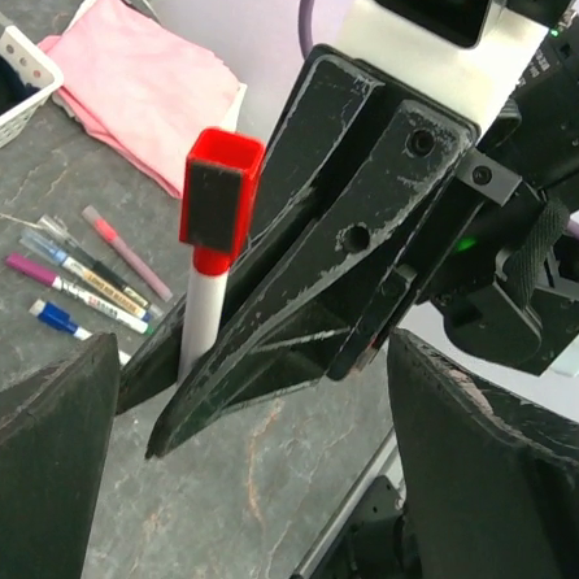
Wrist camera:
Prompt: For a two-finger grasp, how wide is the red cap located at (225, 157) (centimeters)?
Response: 1.4

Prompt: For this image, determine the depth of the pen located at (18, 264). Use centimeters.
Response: 46.4

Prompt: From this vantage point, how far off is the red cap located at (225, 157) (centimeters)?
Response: 10.9

